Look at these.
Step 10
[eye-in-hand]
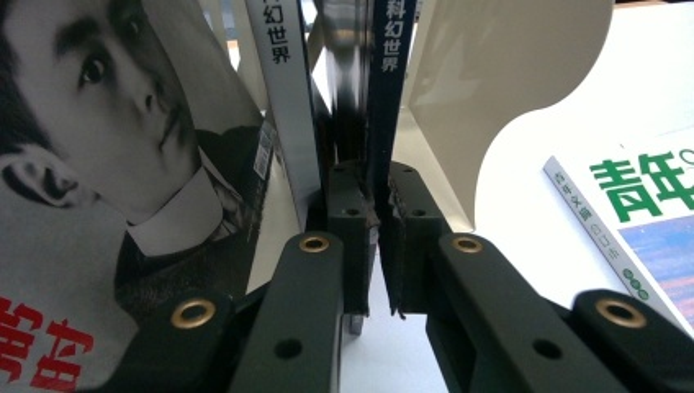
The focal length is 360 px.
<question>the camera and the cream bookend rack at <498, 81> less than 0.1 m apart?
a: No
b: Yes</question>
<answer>a</answer>
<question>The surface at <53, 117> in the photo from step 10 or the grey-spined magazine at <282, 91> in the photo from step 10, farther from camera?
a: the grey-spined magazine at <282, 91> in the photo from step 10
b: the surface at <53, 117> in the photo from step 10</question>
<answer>b</answer>
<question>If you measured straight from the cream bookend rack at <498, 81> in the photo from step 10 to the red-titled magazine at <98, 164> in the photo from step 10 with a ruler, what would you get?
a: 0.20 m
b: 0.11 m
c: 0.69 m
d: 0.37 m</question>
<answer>a</answer>
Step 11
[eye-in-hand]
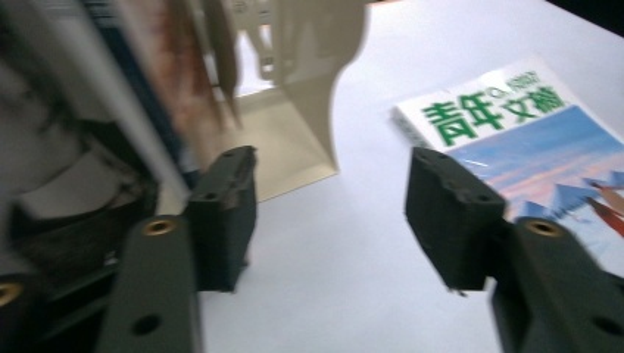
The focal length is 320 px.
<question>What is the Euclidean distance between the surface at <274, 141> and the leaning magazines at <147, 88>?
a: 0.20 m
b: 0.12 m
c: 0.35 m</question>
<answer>a</answer>
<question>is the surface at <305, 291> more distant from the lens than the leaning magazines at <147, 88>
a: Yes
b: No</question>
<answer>a</answer>
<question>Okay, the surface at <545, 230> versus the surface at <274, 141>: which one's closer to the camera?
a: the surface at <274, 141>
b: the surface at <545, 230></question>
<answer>b</answer>
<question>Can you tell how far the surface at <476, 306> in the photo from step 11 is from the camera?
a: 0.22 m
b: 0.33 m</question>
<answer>a</answer>
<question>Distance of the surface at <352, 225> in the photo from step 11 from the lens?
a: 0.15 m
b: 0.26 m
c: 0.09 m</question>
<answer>b</answer>
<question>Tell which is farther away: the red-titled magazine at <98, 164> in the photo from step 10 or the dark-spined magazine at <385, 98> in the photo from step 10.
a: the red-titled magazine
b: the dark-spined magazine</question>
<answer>a</answer>
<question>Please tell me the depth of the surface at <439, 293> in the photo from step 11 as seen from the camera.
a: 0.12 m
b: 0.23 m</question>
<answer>b</answer>
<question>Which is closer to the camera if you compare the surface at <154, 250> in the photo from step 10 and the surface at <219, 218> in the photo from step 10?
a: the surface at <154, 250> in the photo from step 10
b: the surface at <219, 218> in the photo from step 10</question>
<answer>a</answer>
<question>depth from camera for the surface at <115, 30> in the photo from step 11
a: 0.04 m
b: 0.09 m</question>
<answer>b</answer>
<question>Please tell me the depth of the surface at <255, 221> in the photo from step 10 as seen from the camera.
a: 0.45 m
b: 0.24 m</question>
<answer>b</answer>
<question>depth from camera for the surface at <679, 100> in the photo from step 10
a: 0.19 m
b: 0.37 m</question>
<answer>b</answer>
